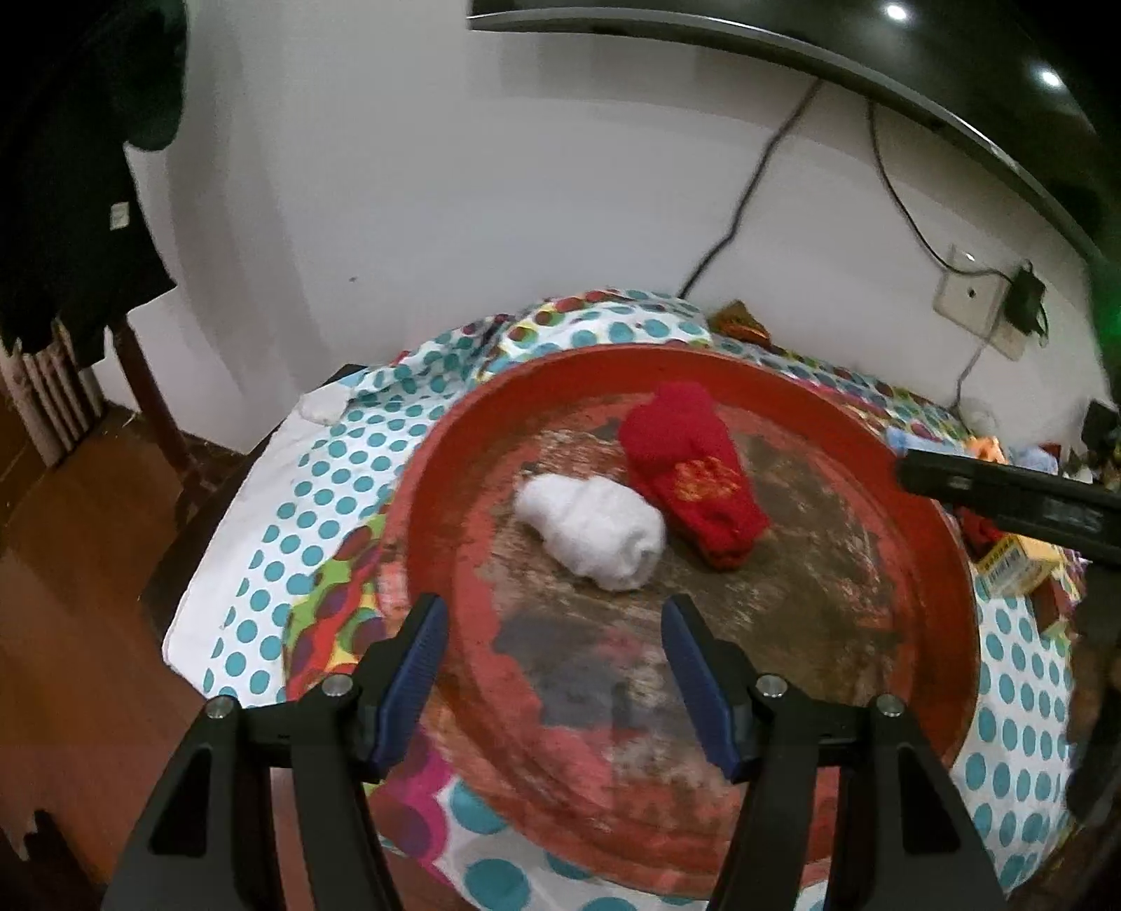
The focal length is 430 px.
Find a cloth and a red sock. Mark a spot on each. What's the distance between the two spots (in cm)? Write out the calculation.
Cloth: at (597, 526), depth ≈ 18.2 cm
Red sock: at (683, 463), depth ≈ 21.2 cm
Offset in the image plane ≈ 5.5 cm
Depth offset = 21.2 - 18.2 = 3.0 cm
Distance = √(offset in the image plane² + depth offset²) = √(5.5² + 3.0²) = 6.3 cm
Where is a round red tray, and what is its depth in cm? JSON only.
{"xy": [554, 710], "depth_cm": 15.7}
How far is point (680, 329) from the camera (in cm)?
36.0
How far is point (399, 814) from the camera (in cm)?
12.1
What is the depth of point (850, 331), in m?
0.377
